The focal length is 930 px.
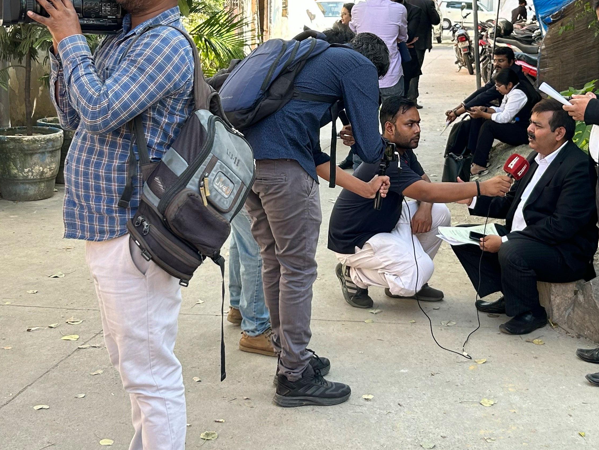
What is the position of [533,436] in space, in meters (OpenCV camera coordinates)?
(1.01, 0.91, 3.95)

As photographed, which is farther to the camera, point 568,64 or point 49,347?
point 568,64

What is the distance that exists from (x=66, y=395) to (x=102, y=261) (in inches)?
65.6

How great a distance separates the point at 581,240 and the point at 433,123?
28.1 feet

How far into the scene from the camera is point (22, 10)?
114 inches

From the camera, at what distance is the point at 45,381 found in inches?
181

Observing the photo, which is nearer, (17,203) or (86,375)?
(86,375)

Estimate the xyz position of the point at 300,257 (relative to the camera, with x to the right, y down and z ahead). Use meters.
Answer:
(0.01, 0.15, 4.22)

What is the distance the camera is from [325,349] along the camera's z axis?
5.04 m

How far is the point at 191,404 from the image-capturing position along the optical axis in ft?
14.3

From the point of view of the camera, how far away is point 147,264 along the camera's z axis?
298 centimetres

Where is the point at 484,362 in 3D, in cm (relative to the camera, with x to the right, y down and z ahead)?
(97, 72, 481)

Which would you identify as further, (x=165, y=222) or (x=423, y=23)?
(x=423, y=23)

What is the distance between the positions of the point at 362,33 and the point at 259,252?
4.04 feet

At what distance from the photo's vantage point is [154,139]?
118 inches

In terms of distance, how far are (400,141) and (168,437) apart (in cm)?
266

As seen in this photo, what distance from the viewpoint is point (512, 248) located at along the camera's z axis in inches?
203

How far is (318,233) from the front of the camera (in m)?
4.34

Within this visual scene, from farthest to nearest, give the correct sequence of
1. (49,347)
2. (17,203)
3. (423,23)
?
(423,23), (17,203), (49,347)

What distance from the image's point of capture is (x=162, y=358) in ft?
10.0

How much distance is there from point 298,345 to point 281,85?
47.1 inches

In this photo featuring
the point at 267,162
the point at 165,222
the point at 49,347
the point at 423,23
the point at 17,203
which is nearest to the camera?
the point at 165,222

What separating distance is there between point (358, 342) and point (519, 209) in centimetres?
122
